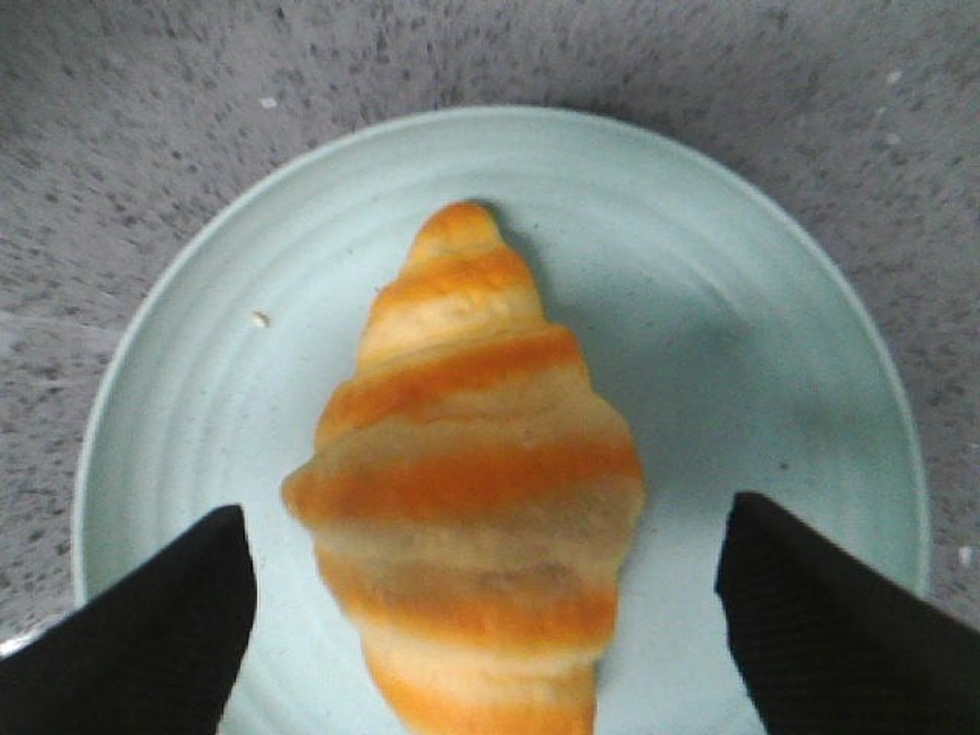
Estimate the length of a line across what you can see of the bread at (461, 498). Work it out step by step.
Actual span ~ 8.0 cm
Endpoints: (319, 569), (622, 419)
Apparent span = sqrt((622 - 319)**2 + (569 - 419)**2) = 338 px
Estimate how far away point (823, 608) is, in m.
0.08
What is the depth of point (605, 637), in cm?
16.9
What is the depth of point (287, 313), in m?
0.21
